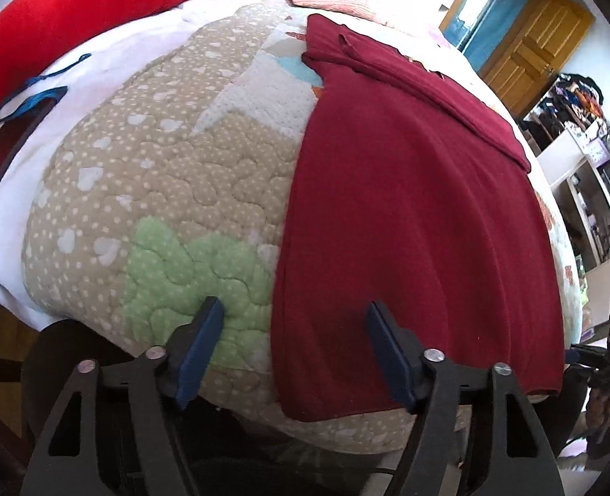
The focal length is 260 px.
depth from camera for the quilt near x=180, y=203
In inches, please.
Approximately 4.8 inches

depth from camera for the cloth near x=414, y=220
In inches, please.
Approximately 6.2 inches

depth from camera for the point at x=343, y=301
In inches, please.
Approximately 4.9 inches

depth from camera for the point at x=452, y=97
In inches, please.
Approximately 11.0 inches

